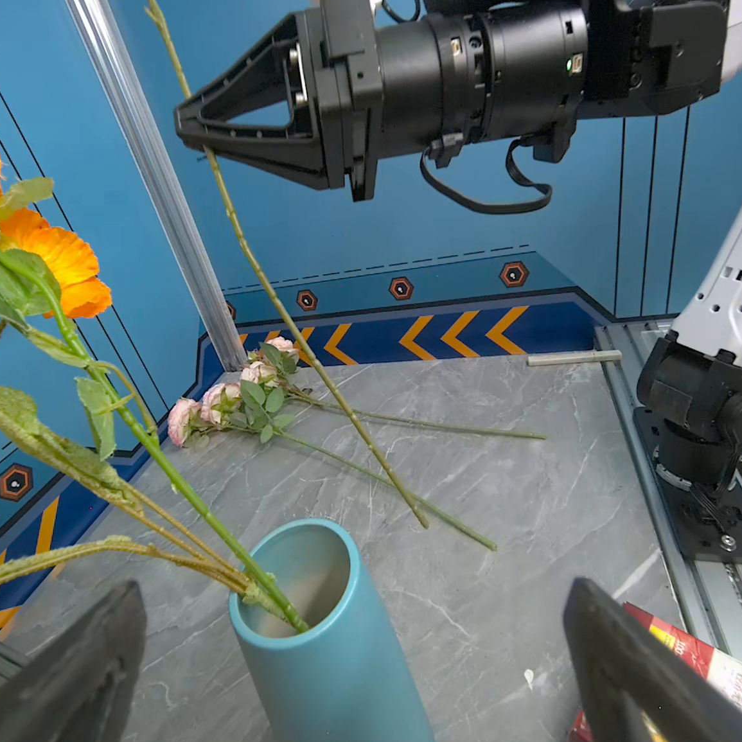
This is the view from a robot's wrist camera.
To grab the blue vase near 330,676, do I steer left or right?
The blue vase near 330,676? left.
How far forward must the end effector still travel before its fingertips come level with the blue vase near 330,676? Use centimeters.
Estimated 6.1 centimeters.
